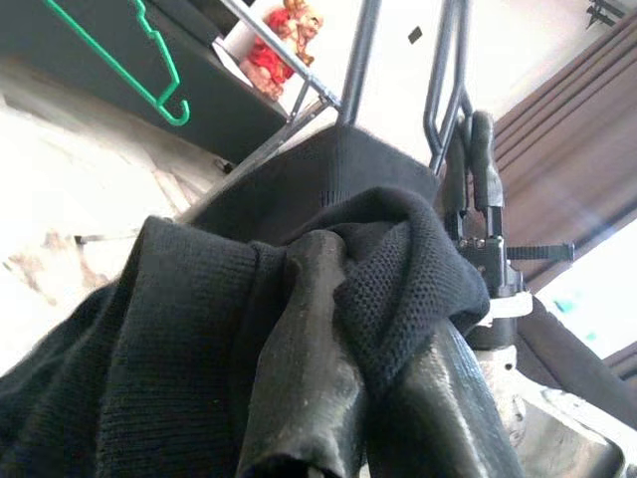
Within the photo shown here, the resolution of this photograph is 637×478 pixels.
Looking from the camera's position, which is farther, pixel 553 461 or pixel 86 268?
pixel 86 268

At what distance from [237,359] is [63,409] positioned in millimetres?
34

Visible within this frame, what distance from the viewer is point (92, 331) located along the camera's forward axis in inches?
3.23

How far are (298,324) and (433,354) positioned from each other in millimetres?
21

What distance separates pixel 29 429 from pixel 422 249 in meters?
0.079

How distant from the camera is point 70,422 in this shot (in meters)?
0.074

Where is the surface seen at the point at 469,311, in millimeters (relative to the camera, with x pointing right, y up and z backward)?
(25, -12, -67)

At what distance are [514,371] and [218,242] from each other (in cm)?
25.3

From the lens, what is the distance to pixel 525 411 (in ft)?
0.835

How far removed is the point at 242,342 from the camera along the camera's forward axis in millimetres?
82

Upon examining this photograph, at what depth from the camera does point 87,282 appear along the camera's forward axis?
3.241ft

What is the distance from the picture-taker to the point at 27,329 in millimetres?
840

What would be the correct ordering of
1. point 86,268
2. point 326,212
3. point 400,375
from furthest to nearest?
point 86,268 > point 326,212 > point 400,375

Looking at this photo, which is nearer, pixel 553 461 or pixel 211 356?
pixel 211 356

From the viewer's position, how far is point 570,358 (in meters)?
0.896

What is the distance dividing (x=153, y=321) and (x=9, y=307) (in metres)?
1.005

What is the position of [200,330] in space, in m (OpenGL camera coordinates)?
(-0.025, -0.019, -0.081)

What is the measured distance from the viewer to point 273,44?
0.638 metres

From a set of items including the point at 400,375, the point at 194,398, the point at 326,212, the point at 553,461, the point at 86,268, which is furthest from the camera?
the point at 86,268

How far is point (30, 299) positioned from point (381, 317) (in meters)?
1.058

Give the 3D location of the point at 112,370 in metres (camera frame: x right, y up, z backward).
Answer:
(-0.039, -0.025, -0.074)

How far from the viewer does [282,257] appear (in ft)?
0.304

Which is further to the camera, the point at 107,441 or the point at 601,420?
the point at 601,420
